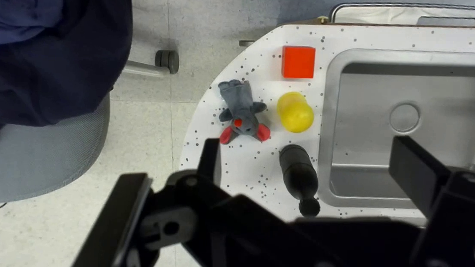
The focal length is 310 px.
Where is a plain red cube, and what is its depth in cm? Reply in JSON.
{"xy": [298, 62], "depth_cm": 30.2}
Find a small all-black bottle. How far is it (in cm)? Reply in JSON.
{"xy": [299, 174], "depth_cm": 28.6}
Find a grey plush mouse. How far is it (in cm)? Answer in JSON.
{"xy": [242, 109], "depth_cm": 31.5}
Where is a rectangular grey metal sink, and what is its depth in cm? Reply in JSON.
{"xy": [332, 99], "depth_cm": 33.7}
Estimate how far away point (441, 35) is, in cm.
32.3
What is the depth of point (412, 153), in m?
0.14
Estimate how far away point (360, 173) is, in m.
0.41
